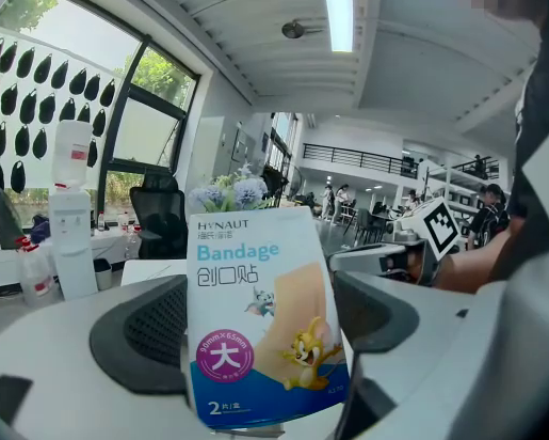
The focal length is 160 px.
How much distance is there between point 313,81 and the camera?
6.416 ft

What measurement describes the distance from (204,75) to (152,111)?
959mm

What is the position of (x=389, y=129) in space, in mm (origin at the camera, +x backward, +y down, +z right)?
(-4782, -3239, 4402)

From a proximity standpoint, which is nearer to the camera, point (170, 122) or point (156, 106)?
point (156, 106)

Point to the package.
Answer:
(260, 307)

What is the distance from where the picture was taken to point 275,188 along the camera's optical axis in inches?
162.44

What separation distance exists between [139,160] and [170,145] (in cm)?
51.5

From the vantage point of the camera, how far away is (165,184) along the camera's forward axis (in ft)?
4.174

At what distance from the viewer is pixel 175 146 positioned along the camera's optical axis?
1.819 metres

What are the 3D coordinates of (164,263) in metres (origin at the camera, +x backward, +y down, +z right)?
(-0.549, 0.181, -0.427)

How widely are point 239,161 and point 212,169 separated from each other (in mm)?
553

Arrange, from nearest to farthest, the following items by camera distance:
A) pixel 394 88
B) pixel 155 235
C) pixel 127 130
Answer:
pixel 155 235
pixel 127 130
pixel 394 88

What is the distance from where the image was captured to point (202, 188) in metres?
0.300

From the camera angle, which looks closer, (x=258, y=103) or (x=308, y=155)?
(x=258, y=103)

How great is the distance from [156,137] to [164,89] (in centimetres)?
66.3

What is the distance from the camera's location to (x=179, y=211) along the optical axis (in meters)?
1.330

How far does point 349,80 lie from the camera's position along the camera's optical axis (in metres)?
1.740

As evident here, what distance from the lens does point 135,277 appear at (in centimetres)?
41.2
